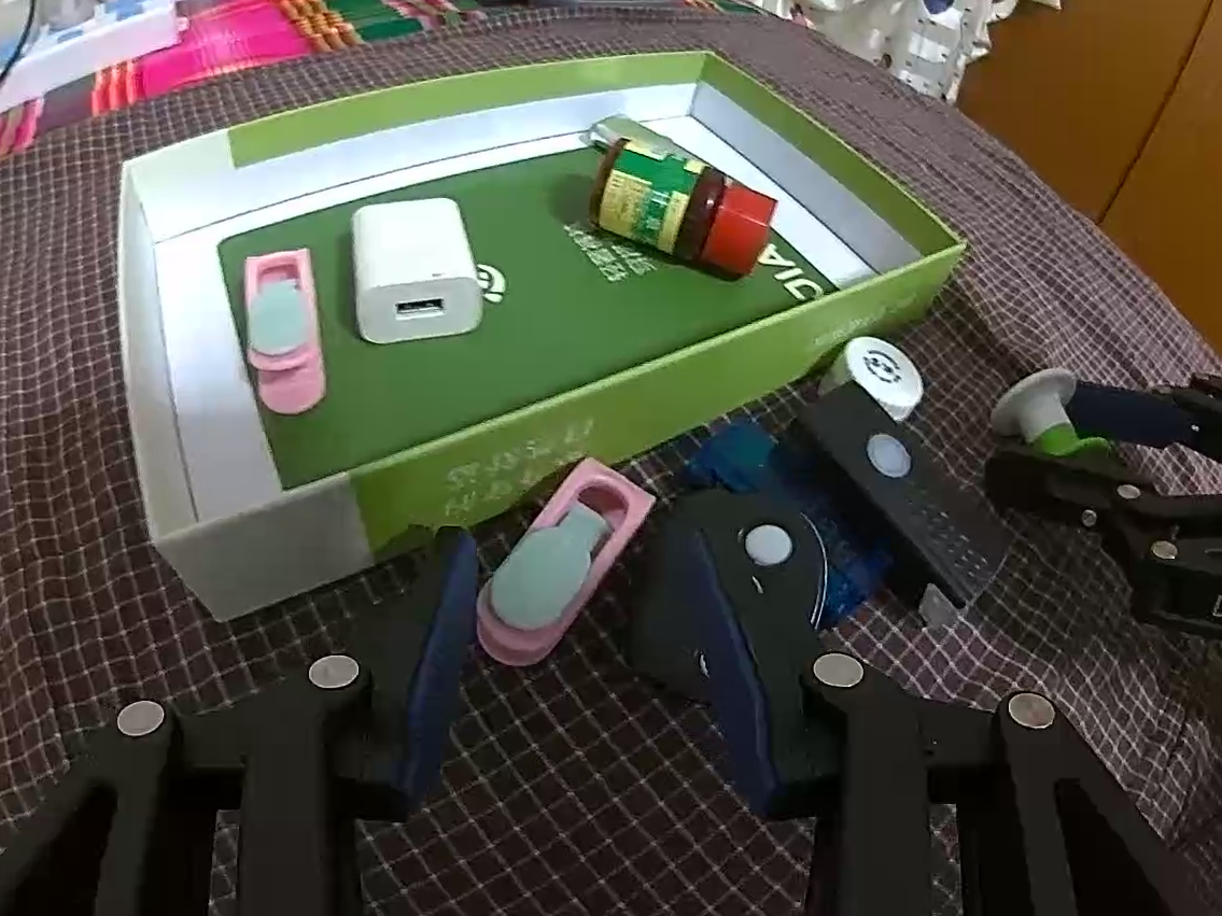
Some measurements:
In the real world, how wide is the white charger at (416, 276)? A rough figure will do.
Answer:
32 mm
The power strip at (140, 23) is how far from the camera? A rough figure will do.
Answer:
286 mm
